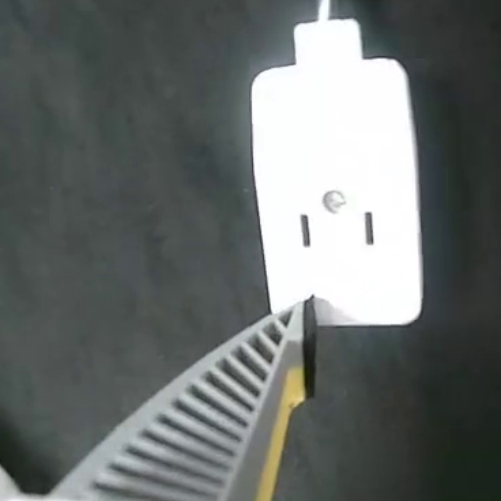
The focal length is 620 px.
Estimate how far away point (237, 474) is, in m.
0.082
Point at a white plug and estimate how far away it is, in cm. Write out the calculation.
Pixel: (332, 113)
Edges: (326, 21), (345, 324)
Size in pixels = √((345 - 326)² + (324 - 21)²) = 304 px
True size ≈ 5.7 cm
Distance = focal length · true size / size in pixels = 620 · 5.7 / 304 = 11.6 cm
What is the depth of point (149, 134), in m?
0.131
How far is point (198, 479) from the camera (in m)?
0.080
